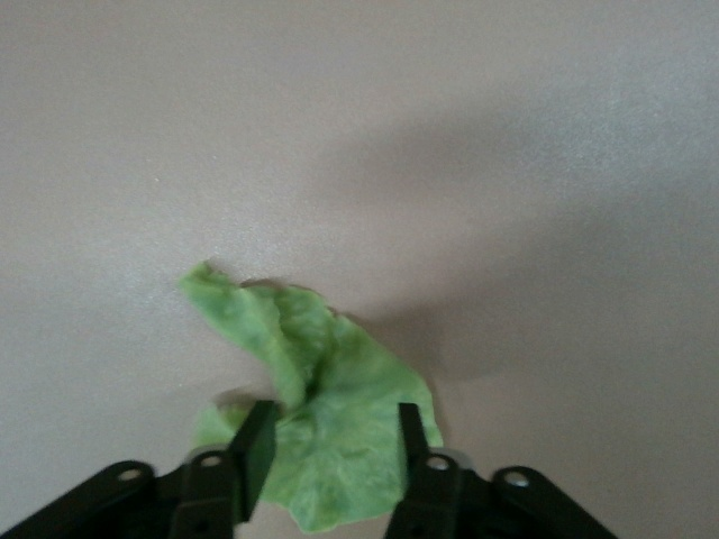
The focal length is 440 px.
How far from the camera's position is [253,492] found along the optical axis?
5.23 inches

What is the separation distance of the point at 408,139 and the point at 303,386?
12.2cm

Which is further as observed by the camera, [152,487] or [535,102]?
[535,102]

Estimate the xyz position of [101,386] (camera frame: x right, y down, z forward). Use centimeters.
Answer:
(-12.9, 5.6, 21.4)

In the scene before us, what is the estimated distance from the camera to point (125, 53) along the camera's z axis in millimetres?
190

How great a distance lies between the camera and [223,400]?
0.700ft

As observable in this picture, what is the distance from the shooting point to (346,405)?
208 mm

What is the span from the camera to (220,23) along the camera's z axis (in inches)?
7.39

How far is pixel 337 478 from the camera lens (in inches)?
8.52

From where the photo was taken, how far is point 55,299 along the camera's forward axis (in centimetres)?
20.8

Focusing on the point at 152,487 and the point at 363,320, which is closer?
the point at 152,487

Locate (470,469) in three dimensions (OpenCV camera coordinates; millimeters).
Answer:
(29, 54, 119)

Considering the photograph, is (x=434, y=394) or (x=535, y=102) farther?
(x=434, y=394)

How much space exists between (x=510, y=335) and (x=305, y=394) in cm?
10.1

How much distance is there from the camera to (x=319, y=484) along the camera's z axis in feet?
0.712

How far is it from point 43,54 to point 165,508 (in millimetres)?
199

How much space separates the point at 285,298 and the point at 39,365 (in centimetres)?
12.9

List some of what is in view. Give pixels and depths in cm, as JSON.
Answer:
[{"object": "lettuce", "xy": [309, 410], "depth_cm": 20.8}]
